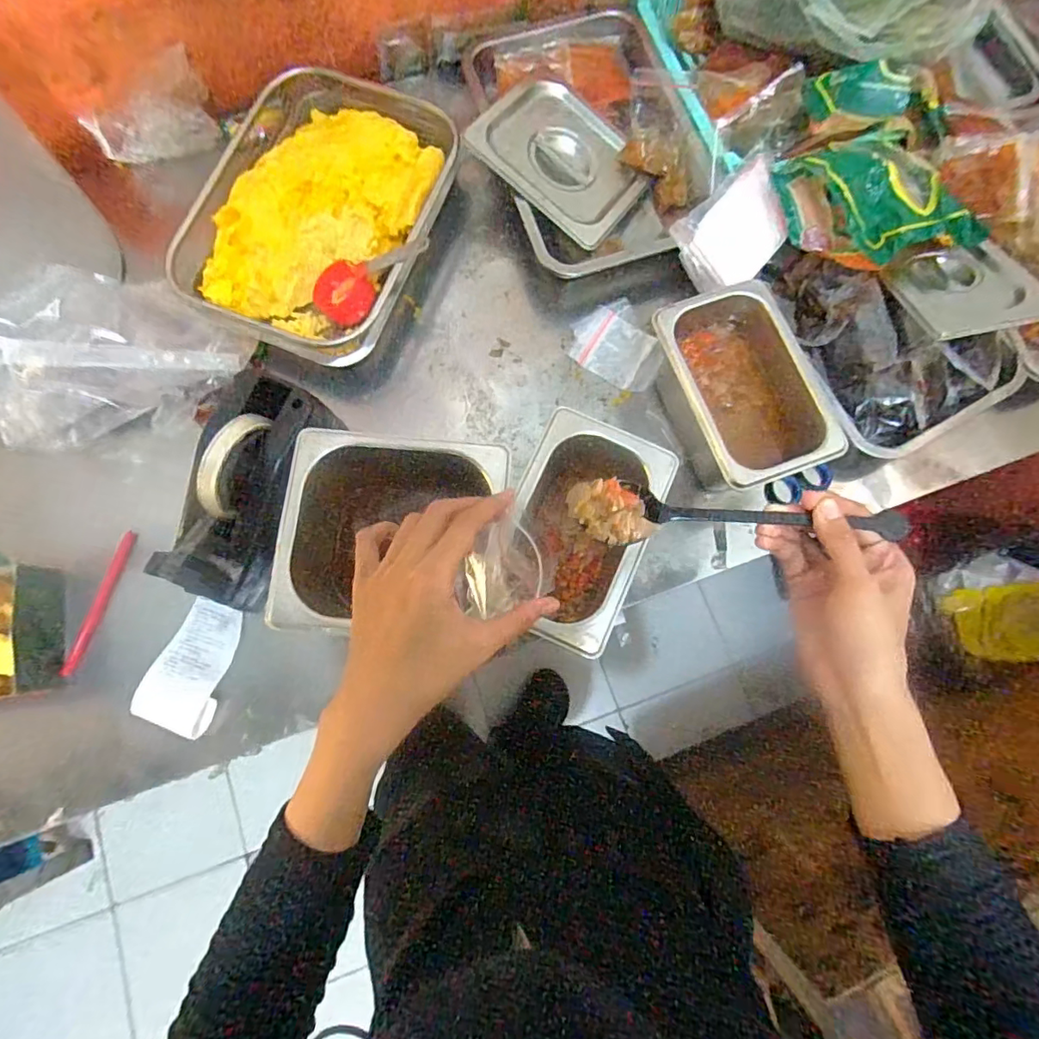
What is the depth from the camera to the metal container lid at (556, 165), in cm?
57.4
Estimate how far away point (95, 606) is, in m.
0.493
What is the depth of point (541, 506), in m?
0.424
